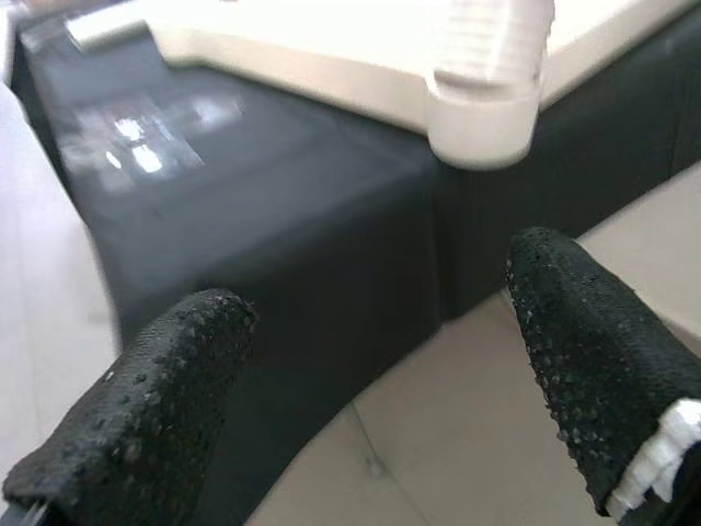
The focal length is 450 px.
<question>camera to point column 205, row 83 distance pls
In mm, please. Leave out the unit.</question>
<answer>358</answer>
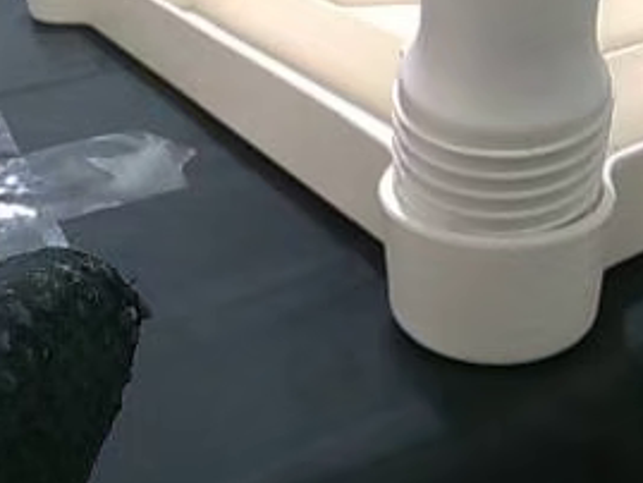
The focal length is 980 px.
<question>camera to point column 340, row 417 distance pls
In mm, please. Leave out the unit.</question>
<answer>226</answer>
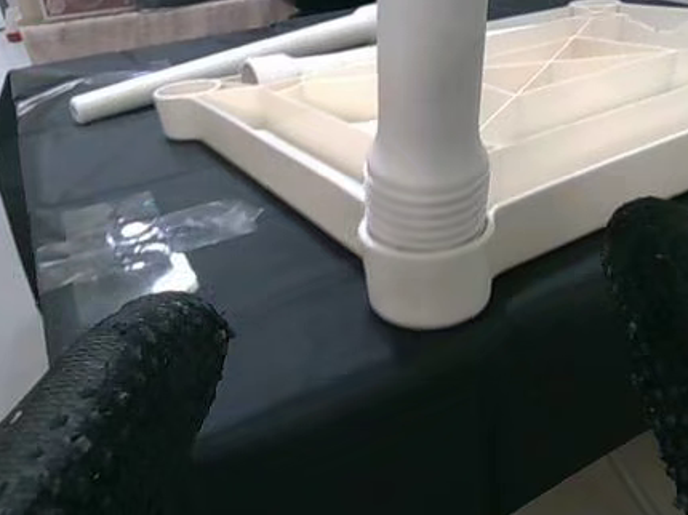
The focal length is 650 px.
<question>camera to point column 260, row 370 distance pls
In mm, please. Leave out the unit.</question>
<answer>262</answer>
